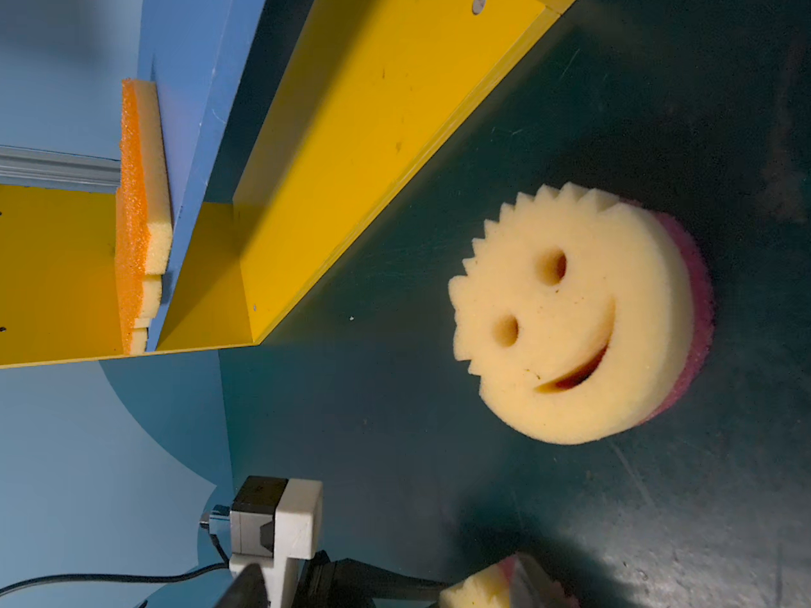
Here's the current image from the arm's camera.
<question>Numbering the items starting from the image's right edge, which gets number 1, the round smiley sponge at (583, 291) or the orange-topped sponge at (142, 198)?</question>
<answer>the round smiley sponge</answer>
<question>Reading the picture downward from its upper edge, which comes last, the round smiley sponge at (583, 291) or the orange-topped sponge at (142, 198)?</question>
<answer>the round smiley sponge</answer>
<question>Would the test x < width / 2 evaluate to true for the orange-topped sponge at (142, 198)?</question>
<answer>yes</answer>
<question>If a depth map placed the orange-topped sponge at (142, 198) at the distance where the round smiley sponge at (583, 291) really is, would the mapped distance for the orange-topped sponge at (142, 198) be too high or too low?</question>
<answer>too low</answer>
